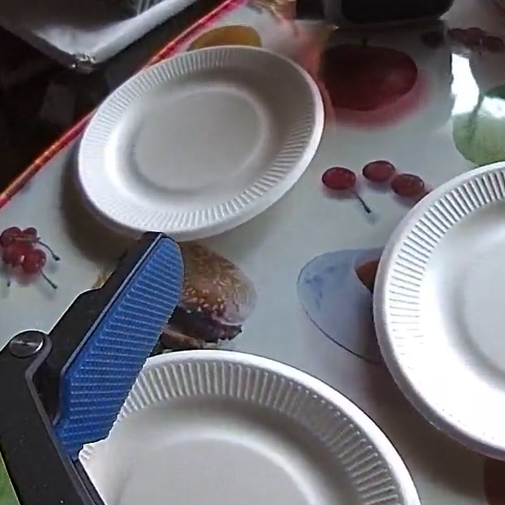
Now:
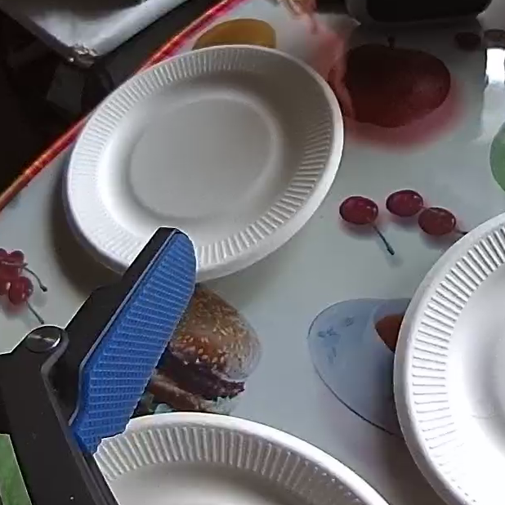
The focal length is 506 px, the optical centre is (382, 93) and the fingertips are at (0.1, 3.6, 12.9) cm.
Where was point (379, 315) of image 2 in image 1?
[359, 262]
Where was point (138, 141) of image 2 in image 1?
[141, 129]
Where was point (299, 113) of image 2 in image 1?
[285, 100]
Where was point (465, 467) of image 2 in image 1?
[443, 389]
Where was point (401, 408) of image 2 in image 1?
[382, 341]
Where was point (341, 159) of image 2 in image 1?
[321, 137]
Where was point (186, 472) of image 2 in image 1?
[190, 405]
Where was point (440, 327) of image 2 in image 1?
[412, 268]
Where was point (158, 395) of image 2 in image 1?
[165, 342]
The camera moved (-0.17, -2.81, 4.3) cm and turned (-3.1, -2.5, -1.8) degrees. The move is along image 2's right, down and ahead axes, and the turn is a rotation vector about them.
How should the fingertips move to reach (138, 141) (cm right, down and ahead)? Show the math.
Match in image 1: (141, 129)
Lens distortion: noticeable, but triangulation still works here
With the camera's turn undone = (141, 129) rotated by (3.1, 2.5, 1.8) degrees = (167, 94)
Disparity in y = 94 - 141 = -47 px
Pixels from centre = 94 - 93 = 1 px
Depth = (focal length * move down - pixels from centre * move ahead) / disparity = (506 * (-2.81) - 1 * 4.3) / (-47) = (-1421.86 - 4.3) / (-47) = -1426.16 / (-47) = 30.3 cm
Right of the camera: about -16.0 cm
Down from the camera: about 3.2 cm
Offset = (right, down, depth) - fingertips = (-16.0, 3.2, 30.3) - (0.1, 3.6, 12.9) = (-16.1, -0.4, 17.4) cm
Between the fingers? no
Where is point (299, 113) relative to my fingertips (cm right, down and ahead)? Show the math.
Match in image 1: (285, 100)
Lens distortion: small
With the camera's turn undone = (285, 100) rotated by (3.1, 2.5, 1.8) degrees = (308, 70)
Disparity in y = 70 - 113 = -43 px
Pixels from centre = 70 - 93 = -23 px
Depth = (focal length * move down - pixels from centre * move ahead) / disparity = (506 * (-2.81) - (-23) * 4.3) / (-43) = (-1421.86 - (-98.9)) / (-43) = -1322.96 / (-43) = 30.8 cm
Right of the camera = (x - centre x) * depth / focal length = (299 - 382) * 30.8 / 506 = -5.1 cm
Down from the camera = (y - centre y) * depth / focal length = (113 - 93) * 30.8 / 506 = 1.2 cm
Offset = (right, down, depth) - fingertips = (-5.1, 1.2, 30.8) - (0.1, 3.6, 12.9) = (-5.2, -2.4, 17.9) cm
Between the fingers? no
